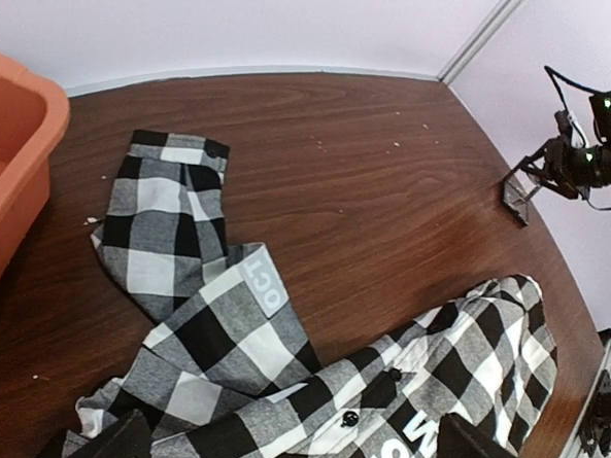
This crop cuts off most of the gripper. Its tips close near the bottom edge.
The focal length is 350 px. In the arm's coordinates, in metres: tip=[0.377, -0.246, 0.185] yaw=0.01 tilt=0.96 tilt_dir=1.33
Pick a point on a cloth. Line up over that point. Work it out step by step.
Cloth: at (245, 414)
Going straight down, the gripper lands at: (225, 430)
Offset right in the image ≈ 0.012 m
Offset up in the image ≈ 0.011 m
Image right, in the arm's axes = (cos(yaw), sin(yaw)) = (cos(0.01), sin(0.01)) = (1.000, 0.010)
Image up, in the arm's axes = (-sin(yaw), cos(yaw)) = (-0.010, 1.000)
Move = offset right × image right + offset up × image up = 0.012 × (1.000, 0.010) + 0.011 × (-0.010, 1.000) = (0.012, 0.011) m
Target = tip + move = (0.377, -0.246) + (0.012, 0.011) = (0.389, -0.235) m
Distance to move = √(0.012² + 0.011²) = 0.016 m
Lined up before the move (within 0.02 m)? 0.016 < 0.02, so yes
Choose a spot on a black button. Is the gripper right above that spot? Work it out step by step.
Black button: at (350, 419)
Going straight down, the gripper lands at: (225, 430)
Offset right in the image ≈ 0.095 m
Offset up in the image ≈ 0.009 m
Image right, in the arm's axes = (cos(yaw), sin(yaw)) = (cos(0.01), sin(0.01)) = (1.000, 0.010)
Image up, in the arm's axes = (-sin(yaw), cos(yaw)) = (-0.010, 1.000)
Move = offset right × image right + offset up × image up = 0.095 × (1.000, 0.010) + 0.009 × (-0.010, 1.000) = (0.095, 0.010) m
Target = tip + move = (0.377, -0.246) + (0.095, 0.010) = (0.472, -0.236) m
Distance to move = √(0.095² + 0.010²) = 0.096 m
Lined up (within 0.02 m)? 0.096 ≥ 0.02, so no
